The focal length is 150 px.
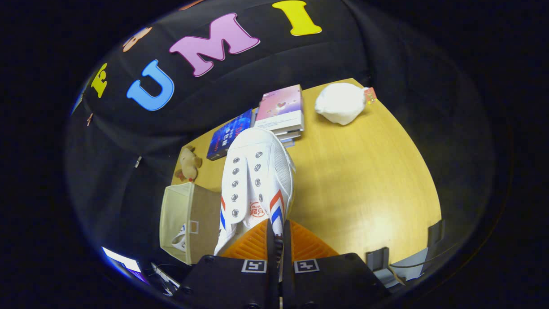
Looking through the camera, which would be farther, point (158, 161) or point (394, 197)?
point (158, 161)

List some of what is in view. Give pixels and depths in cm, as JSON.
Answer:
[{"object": "storage box", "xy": [189, 222], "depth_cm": 28.8}, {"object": "small plush toy", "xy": [189, 163], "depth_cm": 66.3}, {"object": "shoe", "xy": [258, 174], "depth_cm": 15.8}, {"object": "table", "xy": [371, 183], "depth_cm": 30.8}]

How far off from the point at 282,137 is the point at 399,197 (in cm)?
39.7

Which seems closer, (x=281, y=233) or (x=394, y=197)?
(x=281, y=233)

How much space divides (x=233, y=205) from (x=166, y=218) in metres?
0.46

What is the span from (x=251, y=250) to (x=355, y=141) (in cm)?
42.4

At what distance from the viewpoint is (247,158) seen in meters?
0.17

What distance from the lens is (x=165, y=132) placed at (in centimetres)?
85.2

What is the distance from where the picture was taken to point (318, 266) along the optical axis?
0.06m

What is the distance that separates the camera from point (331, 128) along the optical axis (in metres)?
0.46

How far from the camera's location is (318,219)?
1.049ft

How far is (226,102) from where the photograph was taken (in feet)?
2.49

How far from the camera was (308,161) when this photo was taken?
1.407ft

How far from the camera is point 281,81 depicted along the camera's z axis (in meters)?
0.69

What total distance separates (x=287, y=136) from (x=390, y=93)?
71.6 centimetres

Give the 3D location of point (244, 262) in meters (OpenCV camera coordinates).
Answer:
(-0.018, 0.070, 0.061)

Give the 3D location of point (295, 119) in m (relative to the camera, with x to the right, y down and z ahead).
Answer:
(0.061, -0.118, 0.418)

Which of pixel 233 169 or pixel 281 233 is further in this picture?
pixel 233 169
